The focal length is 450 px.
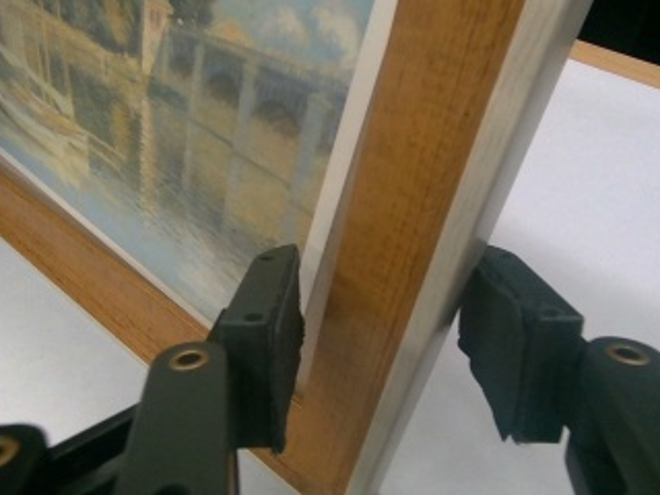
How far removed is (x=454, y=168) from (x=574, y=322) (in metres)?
0.03

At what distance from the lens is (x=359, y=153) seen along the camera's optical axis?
81 millimetres

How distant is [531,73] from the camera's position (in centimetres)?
6.3

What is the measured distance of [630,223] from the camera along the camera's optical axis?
0.722 ft

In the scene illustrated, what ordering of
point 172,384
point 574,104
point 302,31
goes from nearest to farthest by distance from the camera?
point 172,384
point 302,31
point 574,104

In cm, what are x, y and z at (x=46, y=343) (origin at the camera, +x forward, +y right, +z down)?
(17.4, -10.9, 3.7)

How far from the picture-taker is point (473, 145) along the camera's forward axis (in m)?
0.07

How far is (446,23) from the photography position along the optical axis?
0.217 feet

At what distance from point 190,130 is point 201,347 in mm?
72

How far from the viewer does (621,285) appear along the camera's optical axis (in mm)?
193

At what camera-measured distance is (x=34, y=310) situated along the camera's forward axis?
18.5 centimetres

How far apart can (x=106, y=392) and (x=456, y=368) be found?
0.416 ft

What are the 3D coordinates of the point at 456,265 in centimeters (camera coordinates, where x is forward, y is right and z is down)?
(7.7, 2.2, 0.3)

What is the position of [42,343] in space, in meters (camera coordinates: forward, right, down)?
(0.174, -0.110, 0.037)

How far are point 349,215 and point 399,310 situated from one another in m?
0.02

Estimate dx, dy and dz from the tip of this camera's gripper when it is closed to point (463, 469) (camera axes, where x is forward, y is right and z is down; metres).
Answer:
(0.030, 0.030, 0.065)

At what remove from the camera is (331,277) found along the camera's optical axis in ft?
0.30

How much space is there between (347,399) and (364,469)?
0.69 inches

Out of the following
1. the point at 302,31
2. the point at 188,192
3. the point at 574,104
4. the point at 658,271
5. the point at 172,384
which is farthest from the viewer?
the point at 574,104

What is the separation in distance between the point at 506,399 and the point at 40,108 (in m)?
0.19

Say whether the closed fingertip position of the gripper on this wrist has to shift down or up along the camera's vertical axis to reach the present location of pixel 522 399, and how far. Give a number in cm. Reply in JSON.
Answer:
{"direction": "down", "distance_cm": 1.8}

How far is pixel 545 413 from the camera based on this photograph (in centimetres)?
7.1

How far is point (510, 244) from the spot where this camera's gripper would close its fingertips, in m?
0.12

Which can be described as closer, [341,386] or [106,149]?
[341,386]

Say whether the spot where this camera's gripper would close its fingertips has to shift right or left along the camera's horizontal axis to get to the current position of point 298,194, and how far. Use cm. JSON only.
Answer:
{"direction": "left", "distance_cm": 1.9}

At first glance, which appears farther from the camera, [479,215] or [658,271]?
[658,271]

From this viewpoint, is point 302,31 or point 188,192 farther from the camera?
point 188,192
